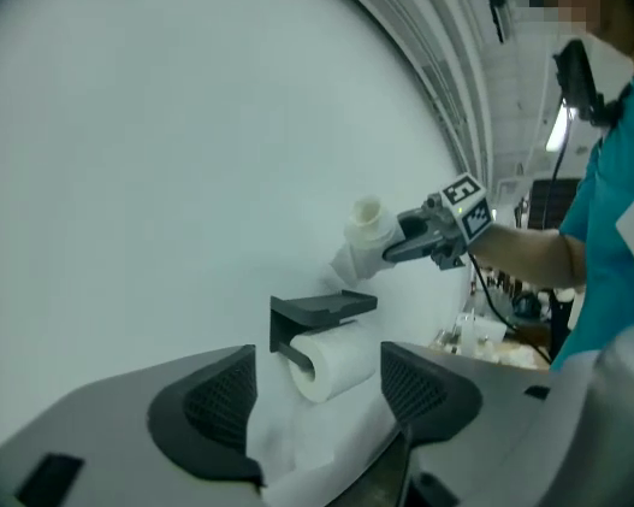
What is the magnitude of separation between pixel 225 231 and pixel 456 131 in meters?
2.426

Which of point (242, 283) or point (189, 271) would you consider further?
point (242, 283)

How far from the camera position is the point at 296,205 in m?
0.310

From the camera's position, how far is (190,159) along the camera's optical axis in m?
0.194

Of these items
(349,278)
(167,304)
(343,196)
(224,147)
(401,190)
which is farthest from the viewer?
(401,190)

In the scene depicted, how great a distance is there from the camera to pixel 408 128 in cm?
73.1

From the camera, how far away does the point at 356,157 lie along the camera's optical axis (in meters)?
0.433

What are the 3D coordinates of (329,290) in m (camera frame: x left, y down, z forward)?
(-0.024, 0.075, 0.360)

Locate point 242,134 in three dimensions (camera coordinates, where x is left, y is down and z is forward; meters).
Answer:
(0.113, -0.182, 0.238)

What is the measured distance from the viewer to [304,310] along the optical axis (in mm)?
220

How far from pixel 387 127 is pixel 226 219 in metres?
0.669

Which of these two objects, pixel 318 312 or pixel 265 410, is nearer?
pixel 318 312

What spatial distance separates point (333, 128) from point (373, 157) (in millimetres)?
172

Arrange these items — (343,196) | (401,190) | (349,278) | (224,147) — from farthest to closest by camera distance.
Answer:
1. (401,190)
2. (343,196)
3. (349,278)
4. (224,147)

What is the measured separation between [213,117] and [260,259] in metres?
0.223

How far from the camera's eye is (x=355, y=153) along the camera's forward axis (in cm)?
42.9

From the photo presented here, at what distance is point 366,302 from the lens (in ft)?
0.926

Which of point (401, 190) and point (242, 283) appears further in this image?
point (401, 190)

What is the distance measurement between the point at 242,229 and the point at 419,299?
719 mm

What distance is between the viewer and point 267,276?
274 millimetres

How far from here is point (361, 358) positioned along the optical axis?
247 mm

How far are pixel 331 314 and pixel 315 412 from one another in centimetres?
30.8

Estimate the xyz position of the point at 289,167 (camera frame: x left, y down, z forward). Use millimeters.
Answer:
(48, -149, 299)
